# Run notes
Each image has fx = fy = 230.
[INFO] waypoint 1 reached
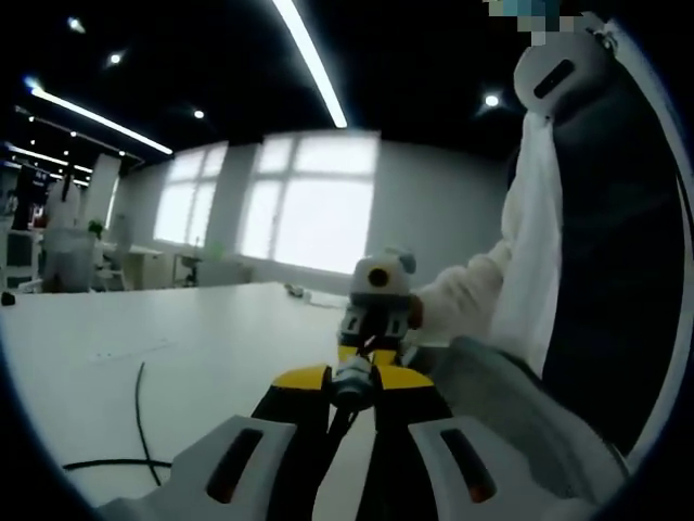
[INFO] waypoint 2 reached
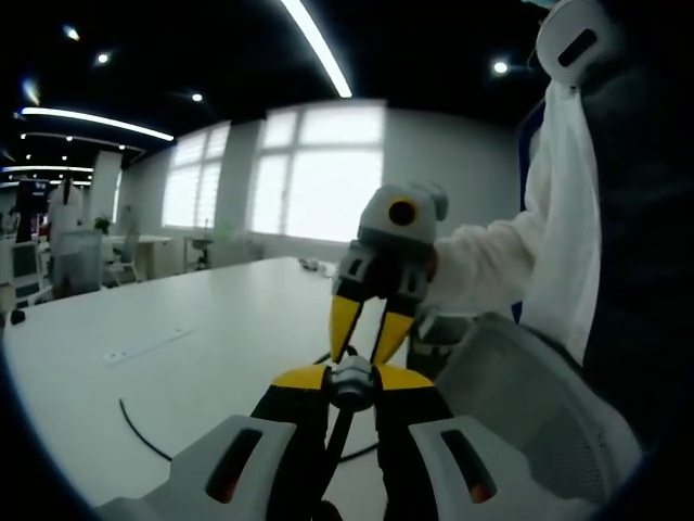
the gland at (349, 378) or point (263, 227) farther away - point (263, 227)
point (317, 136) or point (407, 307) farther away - point (317, 136)
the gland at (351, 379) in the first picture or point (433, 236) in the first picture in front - the gland at (351, 379) in the first picture
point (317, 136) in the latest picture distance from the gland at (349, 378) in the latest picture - 9.1 ft
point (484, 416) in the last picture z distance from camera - 0.6 ft
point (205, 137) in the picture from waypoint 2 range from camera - 9.0 ft
